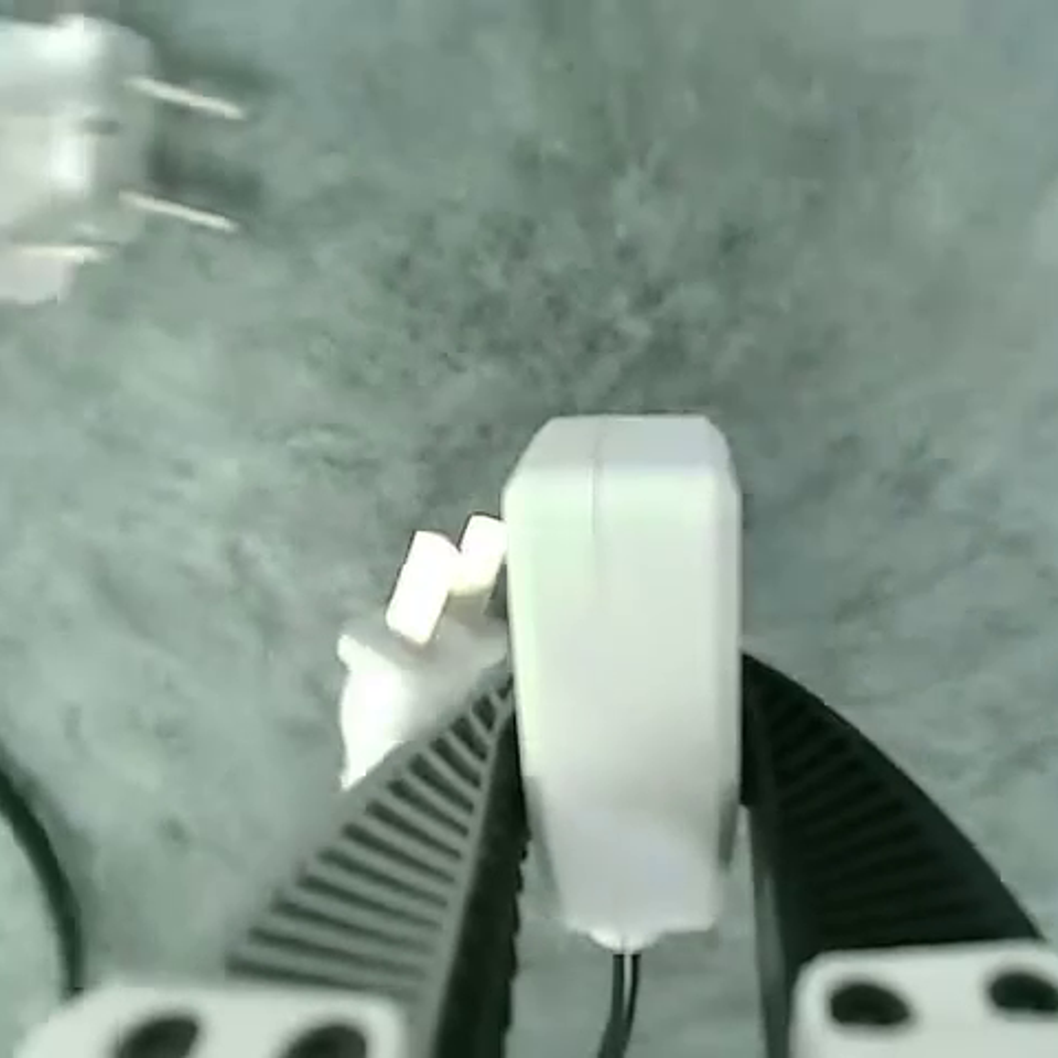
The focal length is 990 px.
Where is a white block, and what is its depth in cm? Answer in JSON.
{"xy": [620, 554], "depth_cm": 10.0}
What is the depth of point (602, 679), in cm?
10.4
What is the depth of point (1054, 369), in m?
0.14
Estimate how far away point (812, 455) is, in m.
0.14
